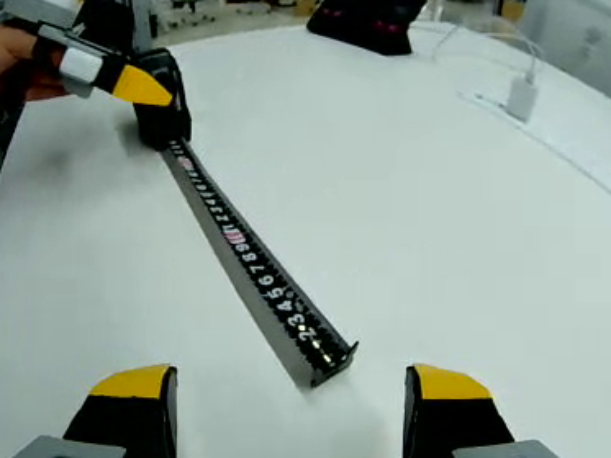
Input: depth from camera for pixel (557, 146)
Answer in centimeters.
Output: 31.8 cm.
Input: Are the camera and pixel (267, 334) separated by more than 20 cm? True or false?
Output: False.
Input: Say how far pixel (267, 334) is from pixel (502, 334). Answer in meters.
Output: 0.129 m.
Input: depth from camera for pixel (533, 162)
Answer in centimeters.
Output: 28.9 cm.
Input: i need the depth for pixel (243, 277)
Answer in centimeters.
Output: 19.5 cm.
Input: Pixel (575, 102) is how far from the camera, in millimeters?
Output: 446 mm.
